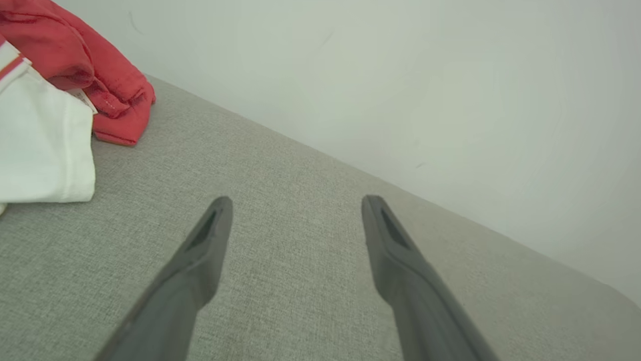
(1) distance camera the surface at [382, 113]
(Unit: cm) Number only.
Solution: 62.3
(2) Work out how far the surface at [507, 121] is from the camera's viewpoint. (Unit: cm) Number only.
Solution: 62.6
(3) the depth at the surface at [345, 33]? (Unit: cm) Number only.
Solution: 56.4
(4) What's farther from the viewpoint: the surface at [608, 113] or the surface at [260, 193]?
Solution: surface at [608, 113]
